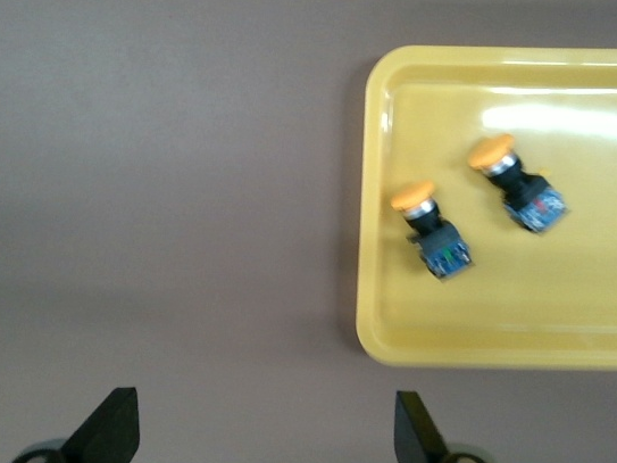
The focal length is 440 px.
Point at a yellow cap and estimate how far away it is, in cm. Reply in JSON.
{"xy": [492, 150], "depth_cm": 35.4}
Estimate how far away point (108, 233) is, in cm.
39.4
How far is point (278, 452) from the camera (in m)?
0.433
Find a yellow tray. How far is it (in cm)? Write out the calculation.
Pixel: (567, 296)
Edge pixels: (507, 365), (513, 48)
Span in pixels = sqrt((513 - 507)^2 + (365 - 48)^2) = 317 px
True span ≈ 26.8 cm
Distance = focal length * true span / span in pixels = 440 * 26.8 / 317 = 37.2 cm
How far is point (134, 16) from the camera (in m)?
0.361
